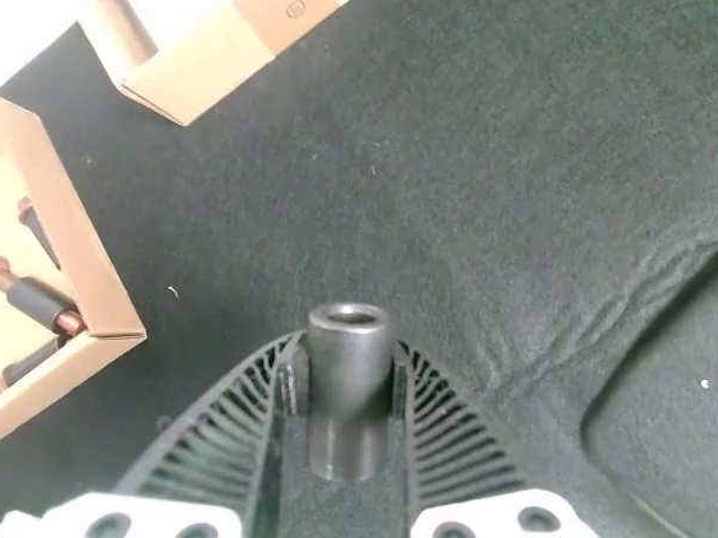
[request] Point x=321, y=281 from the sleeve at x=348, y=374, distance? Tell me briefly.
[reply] approx 5.8 in
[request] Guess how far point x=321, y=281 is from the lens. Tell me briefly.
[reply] 10.2 in, roughly.
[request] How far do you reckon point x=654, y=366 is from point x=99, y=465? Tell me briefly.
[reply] roughly 10.8 in
